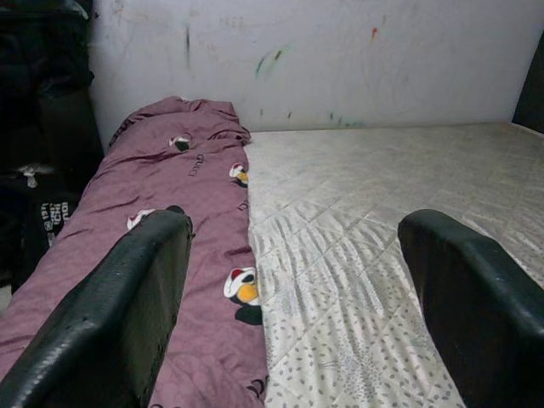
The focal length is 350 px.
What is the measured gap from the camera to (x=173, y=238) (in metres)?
0.09

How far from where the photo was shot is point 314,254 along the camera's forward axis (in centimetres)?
74.3

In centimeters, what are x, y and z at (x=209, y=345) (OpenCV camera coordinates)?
(-9.3, 21.7, 51.8)

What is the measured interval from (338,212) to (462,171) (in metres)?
0.52

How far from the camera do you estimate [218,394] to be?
42.3cm

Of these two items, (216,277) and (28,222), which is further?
(28,222)

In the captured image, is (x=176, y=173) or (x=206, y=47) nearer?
(x=176, y=173)

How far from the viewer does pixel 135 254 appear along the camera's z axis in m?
0.07

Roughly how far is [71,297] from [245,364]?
48.0cm

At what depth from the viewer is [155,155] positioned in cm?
110.4

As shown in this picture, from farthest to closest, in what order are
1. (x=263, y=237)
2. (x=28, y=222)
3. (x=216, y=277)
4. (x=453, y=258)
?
1. (x=28, y=222)
2. (x=263, y=237)
3. (x=216, y=277)
4. (x=453, y=258)

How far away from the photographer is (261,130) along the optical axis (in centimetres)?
148.3

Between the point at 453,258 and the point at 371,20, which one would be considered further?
the point at 371,20

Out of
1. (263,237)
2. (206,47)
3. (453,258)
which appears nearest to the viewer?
(453,258)

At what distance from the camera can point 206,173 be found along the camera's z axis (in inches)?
40.76

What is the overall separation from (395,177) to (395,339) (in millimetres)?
628

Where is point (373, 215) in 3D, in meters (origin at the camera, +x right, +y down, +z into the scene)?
(0.256, 0.039, 0.878)

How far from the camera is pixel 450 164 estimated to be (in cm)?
116.8

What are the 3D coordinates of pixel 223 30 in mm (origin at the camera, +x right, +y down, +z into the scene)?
(-179, -633, 1293)

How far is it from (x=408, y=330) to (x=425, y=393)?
108 mm

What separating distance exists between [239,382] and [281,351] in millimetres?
96

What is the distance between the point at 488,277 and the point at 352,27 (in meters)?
1.47

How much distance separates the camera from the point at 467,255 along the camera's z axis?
0.239 feet
